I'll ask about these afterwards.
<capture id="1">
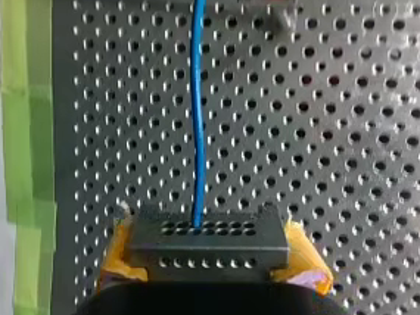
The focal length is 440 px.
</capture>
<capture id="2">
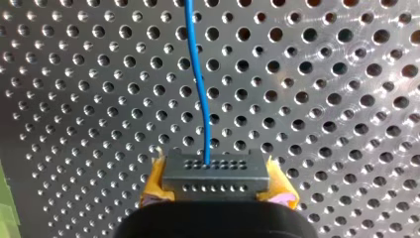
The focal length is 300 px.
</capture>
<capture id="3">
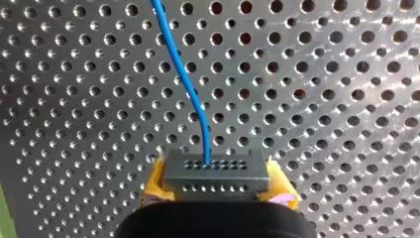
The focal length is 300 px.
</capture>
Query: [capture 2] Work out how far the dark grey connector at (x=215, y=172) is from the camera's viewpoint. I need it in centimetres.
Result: 11.7
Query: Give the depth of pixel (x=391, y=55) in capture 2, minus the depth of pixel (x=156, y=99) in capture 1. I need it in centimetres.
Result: -19.3
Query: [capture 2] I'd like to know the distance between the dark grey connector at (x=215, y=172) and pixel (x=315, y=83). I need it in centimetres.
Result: 11.3
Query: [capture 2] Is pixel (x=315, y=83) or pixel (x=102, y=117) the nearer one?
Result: pixel (x=315, y=83)
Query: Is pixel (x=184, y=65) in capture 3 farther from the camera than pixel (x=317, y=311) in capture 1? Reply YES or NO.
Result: YES
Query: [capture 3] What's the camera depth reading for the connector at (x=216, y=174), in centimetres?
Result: 11.4
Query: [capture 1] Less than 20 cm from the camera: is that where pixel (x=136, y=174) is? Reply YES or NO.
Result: NO
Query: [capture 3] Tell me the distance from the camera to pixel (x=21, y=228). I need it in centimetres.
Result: 32.1
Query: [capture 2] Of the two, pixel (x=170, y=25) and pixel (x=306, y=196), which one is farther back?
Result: pixel (x=306, y=196)
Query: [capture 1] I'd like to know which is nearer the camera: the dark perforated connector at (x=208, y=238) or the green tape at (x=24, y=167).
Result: dark perforated connector
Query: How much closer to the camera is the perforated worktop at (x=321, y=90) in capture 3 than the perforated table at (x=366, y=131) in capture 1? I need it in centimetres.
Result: 12.1
